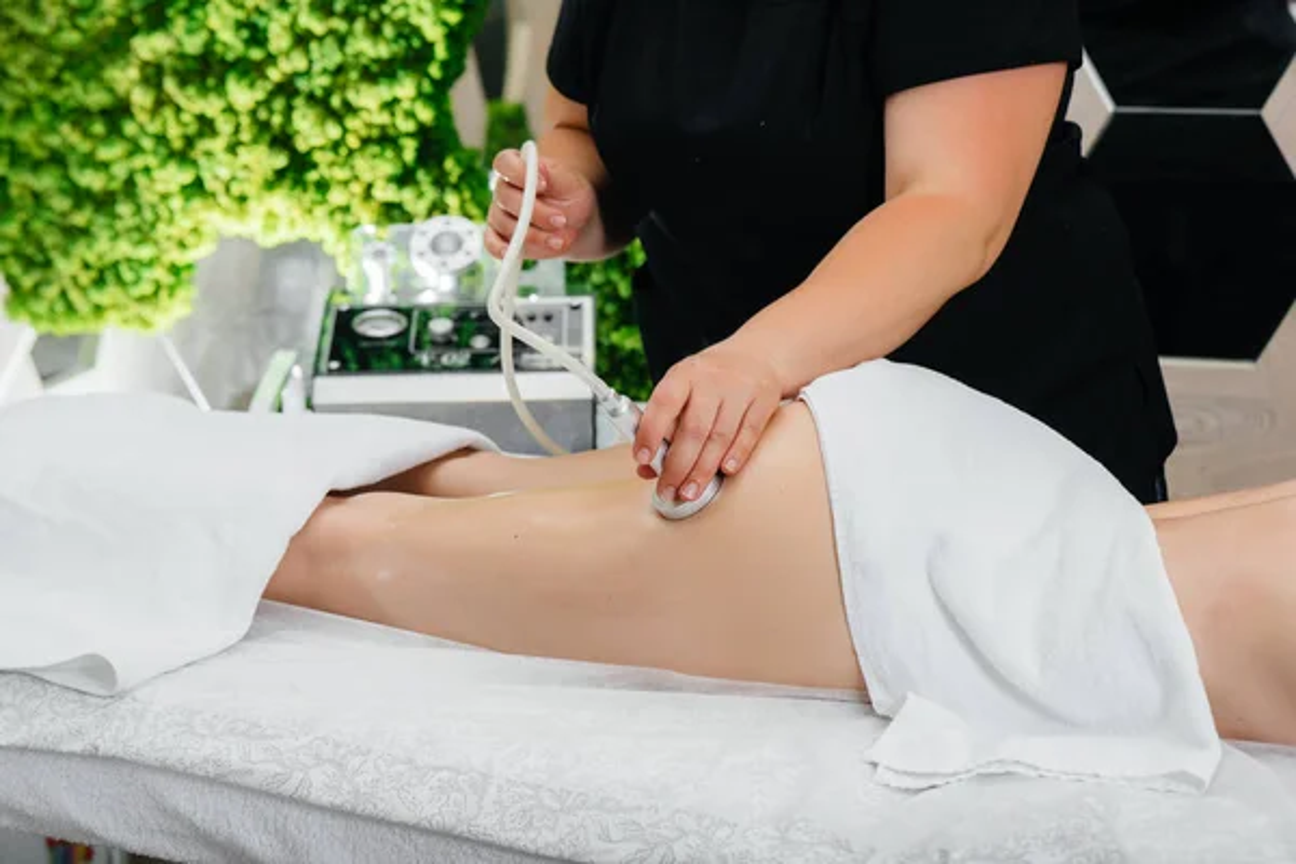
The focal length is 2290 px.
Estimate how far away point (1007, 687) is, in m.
2.13
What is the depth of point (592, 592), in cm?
225.8
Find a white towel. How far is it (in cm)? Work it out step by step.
Position in the image: (1003, 595)
Opposite edges: (834, 374), (1171, 789)
Apparent span = sqrt((1171 - 834)^2 + (789 - 374)^2) = 535 px
Physical span ≈ 50.0 cm
Depth = focal length * physical span / apparent span = 2290 * 50.0 / 535 = 214.0 cm
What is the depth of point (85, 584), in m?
2.32
